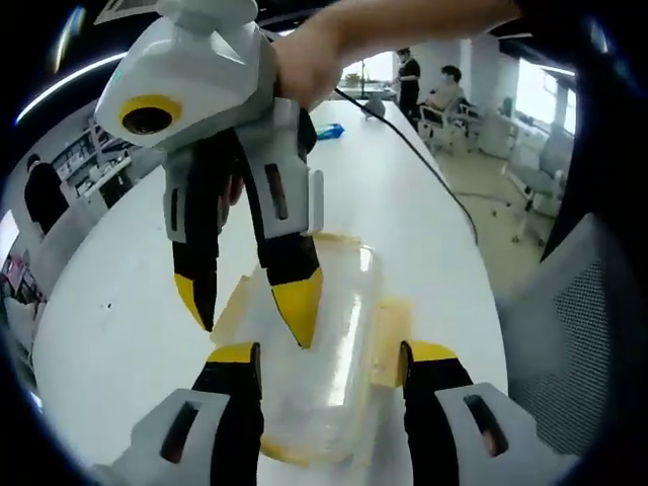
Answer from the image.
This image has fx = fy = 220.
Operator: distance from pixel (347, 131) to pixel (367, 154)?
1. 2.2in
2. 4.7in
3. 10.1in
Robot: 3. 10.1in
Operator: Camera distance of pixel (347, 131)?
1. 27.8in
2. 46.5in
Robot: 1. 27.8in
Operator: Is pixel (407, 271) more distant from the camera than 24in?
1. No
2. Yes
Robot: 1. No
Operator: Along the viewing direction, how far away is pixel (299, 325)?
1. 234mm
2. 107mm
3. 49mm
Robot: 2. 107mm
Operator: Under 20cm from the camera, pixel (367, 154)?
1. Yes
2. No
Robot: 2. No
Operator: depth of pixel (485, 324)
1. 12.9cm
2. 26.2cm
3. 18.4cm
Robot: 3. 18.4cm
